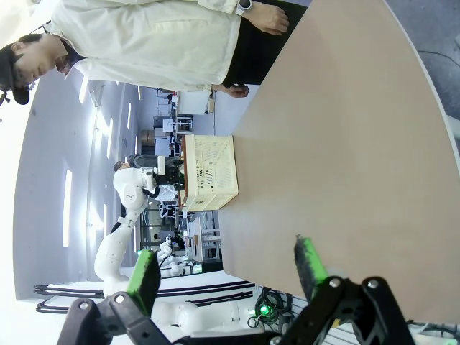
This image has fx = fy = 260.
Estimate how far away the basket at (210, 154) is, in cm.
103.5
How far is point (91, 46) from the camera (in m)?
0.660
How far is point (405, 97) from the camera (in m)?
0.282
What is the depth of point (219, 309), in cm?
103.1
